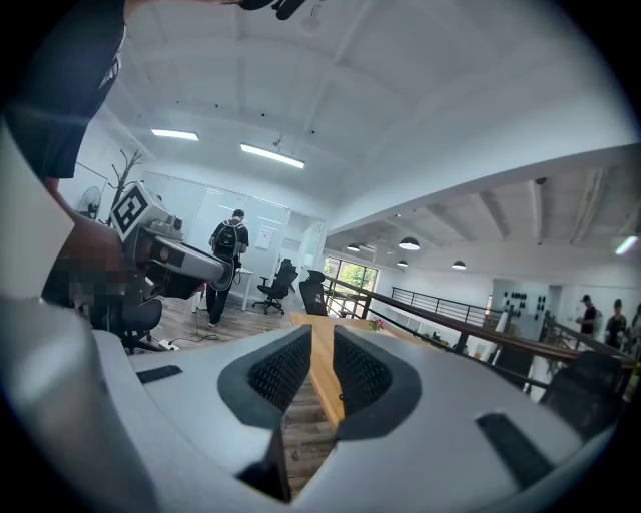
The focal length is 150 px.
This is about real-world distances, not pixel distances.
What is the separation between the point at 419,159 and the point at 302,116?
2.28 metres

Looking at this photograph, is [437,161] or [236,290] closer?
[437,161]

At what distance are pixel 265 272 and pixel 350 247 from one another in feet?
11.71

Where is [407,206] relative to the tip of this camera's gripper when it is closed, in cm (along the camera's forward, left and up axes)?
(164.4, -108.7, 64.4)

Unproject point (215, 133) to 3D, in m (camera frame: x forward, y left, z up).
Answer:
(2.595, 2.576, 2.865)

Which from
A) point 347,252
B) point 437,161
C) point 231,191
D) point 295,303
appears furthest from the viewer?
point 347,252

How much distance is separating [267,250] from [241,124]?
291.6cm

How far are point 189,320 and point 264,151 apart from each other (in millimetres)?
2891

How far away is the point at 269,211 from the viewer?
3.52m

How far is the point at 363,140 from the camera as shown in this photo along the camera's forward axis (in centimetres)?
261.5

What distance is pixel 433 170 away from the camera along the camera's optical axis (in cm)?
131.9

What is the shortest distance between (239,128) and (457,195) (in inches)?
159.92

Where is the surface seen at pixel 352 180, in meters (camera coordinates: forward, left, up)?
(3.433, -0.705, 1.754)

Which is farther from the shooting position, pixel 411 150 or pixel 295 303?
pixel 295 303

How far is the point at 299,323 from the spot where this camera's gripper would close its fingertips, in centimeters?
98.0

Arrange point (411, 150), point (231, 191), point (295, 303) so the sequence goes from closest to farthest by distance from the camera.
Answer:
point (411, 150)
point (231, 191)
point (295, 303)

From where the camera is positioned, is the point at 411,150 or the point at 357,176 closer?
the point at 411,150

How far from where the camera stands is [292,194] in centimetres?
365.6

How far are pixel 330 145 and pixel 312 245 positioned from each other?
2.48 meters

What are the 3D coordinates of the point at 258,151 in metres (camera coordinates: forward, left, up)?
(2.240, 1.125, 1.774)

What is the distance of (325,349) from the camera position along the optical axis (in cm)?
71.2

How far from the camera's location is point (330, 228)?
3.97m

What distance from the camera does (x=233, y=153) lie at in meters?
3.10

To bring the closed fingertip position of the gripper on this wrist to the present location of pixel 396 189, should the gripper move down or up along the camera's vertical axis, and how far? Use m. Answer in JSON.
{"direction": "up", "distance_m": 0.923}

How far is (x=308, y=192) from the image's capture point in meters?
3.79

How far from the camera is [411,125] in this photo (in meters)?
1.72

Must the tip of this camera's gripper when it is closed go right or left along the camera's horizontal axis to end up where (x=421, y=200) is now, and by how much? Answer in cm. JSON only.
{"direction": "right", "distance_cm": 113.4}
